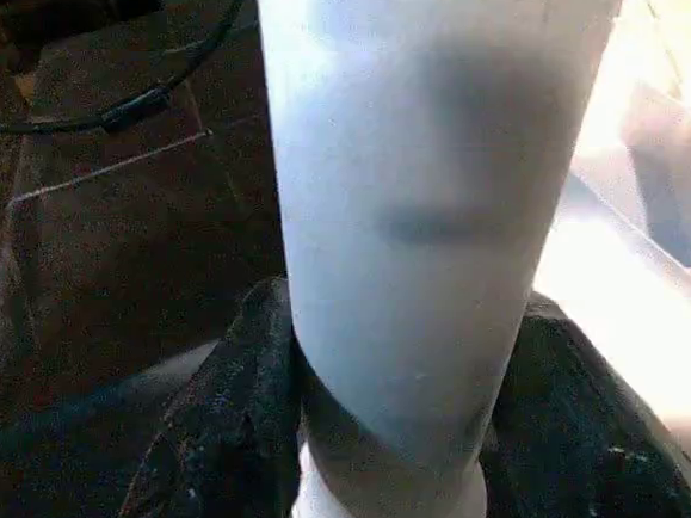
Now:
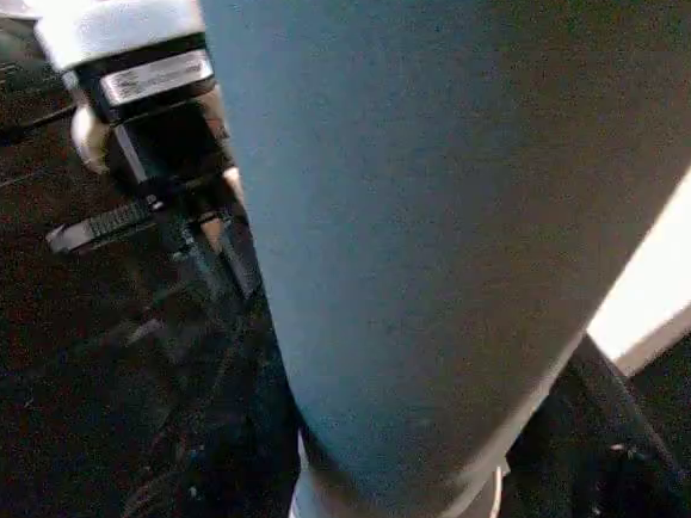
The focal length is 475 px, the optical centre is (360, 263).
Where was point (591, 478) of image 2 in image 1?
on the gripper
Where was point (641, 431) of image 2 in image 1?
on the gripper
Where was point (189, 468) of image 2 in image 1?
on the gripper
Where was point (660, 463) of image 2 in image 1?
on the gripper
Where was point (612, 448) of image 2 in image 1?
on the gripper
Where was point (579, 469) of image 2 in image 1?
on the gripper
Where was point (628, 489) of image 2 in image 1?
on the gripper
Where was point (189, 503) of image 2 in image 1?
on the gripper
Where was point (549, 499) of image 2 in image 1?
on the gripper
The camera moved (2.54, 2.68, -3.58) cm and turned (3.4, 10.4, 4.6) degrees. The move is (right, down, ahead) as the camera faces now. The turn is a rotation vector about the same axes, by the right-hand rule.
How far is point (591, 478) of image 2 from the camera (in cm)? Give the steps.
Same point in image 1: it moves with the camera, so can't triangulate
Estimated depth ≈ 6.6 cm
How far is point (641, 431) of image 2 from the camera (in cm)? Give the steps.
Same point in image 1: it moves with the camera, so can't triangulate
Estimated depth ≈ 6.5 cm
